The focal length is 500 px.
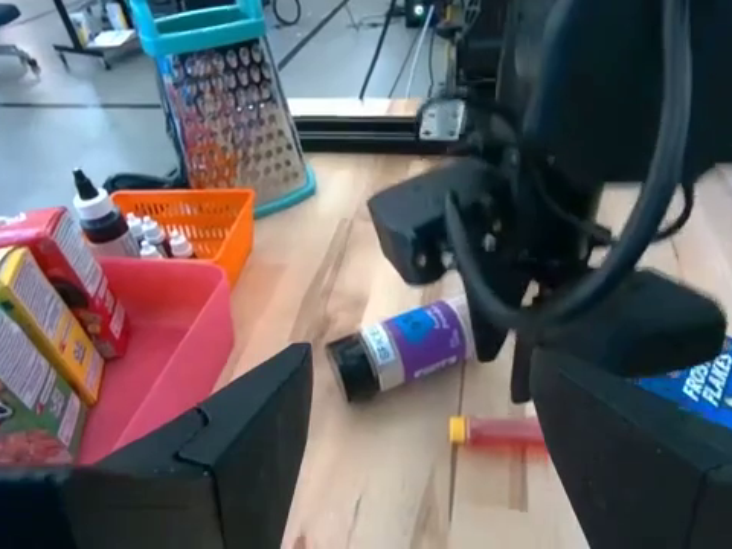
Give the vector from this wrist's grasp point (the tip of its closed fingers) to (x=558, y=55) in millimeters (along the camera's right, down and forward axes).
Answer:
(40, -80, 24)

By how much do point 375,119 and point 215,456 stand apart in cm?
65.4

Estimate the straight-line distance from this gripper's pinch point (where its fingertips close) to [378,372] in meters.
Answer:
0.227

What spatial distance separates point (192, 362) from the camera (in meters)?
0.337

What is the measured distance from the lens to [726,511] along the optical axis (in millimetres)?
54

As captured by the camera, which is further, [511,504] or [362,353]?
[362,353]

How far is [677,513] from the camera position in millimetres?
61

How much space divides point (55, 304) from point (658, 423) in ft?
1.233

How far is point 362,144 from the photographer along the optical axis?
2.096 ft

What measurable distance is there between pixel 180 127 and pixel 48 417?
0.970 feet

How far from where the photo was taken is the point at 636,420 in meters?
0.070

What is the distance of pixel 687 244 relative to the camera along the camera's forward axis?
45.2 cm

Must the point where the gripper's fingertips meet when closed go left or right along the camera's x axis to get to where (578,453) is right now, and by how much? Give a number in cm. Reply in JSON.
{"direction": "right", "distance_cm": 2.5}

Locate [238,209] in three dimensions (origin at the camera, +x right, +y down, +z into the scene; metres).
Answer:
(-0.126, -0.064, 0.494)

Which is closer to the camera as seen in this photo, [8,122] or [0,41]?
[8,122]

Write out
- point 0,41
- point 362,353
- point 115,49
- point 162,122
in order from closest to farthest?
1. point 362,353
2. point 162,122
3. point 115,49
4. point 0,41

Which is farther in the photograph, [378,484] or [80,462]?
[80,462]

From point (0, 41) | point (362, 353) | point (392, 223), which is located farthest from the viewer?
point (0, 41)

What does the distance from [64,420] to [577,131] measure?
0.347 m

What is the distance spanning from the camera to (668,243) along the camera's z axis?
17.98 inches

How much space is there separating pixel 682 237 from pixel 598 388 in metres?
0.463

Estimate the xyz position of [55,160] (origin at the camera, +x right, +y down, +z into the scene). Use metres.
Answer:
(-1.650, -0.605, 2.651)

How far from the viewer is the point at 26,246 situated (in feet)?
1.084

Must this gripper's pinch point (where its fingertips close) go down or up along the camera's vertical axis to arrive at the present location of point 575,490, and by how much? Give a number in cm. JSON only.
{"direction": "down", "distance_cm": 1.8}

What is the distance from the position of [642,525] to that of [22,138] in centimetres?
358.2

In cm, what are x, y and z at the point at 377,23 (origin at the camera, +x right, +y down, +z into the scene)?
(9.3, -201.3, 396.2)

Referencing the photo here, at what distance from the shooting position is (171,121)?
1.602 ft
